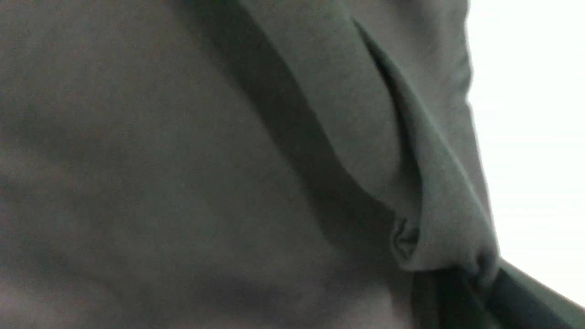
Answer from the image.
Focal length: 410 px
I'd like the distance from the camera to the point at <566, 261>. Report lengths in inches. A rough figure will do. 11 inches
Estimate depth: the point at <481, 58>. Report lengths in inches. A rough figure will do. 10 inches
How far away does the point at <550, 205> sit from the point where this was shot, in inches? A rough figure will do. 11 inches
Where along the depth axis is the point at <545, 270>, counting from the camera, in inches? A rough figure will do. 11 inches
